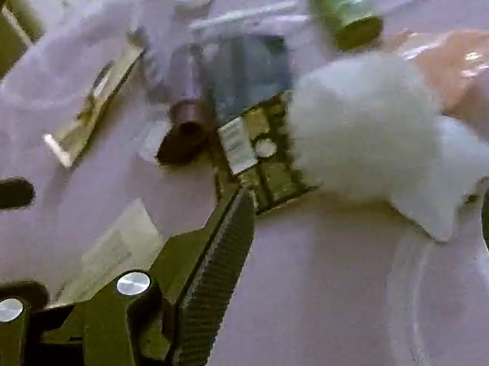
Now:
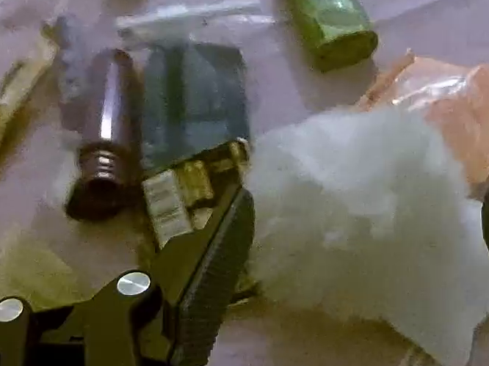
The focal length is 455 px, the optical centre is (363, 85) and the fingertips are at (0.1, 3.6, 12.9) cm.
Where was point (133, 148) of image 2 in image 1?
[210, 106]
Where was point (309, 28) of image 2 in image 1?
[332, 20]
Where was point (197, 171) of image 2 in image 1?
[258, 115]
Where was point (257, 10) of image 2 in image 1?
[294, 11]
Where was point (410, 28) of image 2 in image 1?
[409, 14]
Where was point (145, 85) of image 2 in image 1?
[215, 67]
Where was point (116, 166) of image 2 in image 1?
[200, 114]
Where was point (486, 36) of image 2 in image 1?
[467, 14]
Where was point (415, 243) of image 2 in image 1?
[406, 154]
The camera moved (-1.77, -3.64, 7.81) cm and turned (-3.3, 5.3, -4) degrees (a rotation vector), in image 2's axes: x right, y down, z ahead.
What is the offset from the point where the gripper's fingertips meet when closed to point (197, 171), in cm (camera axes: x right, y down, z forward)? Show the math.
Match in image 1: (258, 115)
Lens distortion: large, but it has little effect on this depth
With the camera's turn undone = (258, 115) rotated by (3.3, -5.3, 4) degrees = (212, 80)
Disparity in y = 80 − 171 = -91 px
Pixels from centre = 80 − 85 = -5 px
Depth = (focal length × move down − pixels from centre × move ahead) ÷ disparity = (455 × (-3.64) − (-5) × 7.81) ÷ (-91) = (-1656.2 − (-39.05)) ÷ (-91) = -1617.15 ÷ (-91) = 17.8 cm
Right of the camera ≈ -6.9 cm
Down from the camera ≈ 3.6 cm
From the fingertips = (right, down, depth) − fingertips = (-6.9, 3.6, 17.8) − (0.1, 3.6, 12.9) = (-7.0, 0.0, 4.9) cm
Is that point where the fingertips would close? no
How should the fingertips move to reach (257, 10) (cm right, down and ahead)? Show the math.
Match in image 1: (294, 11)
Lens distortion: small
With the camera's turn undone = (294, 11) rotated by (3.3, -5.3, 4) degrees = (256, -24)
Disparity in y = -24 − 10 = -34 px
Pixels from centre = -24 − 85 = -109 px
Depth = (focal length × move down − pixels from centre × move ahead) ÷ disparity = (455 × (-3.64) − (-109) × 7.81) ÷ (-34) = (-1656.2 − (-851.29)) ÷ (-34) = -804.91 ÷ (-34) = 23.7 cm
Right of the camera ≈ -5.7 cm
Down from the camera ≈ -4.0 cm
From the fingertips = (right, down, depth) − fingertips = (-5.7, -4.0, 23.7) − (0.1, 3.6, 12.9) = (-5.8, -7.6, 10.8) cm
Is that point where the fingertips would close? no
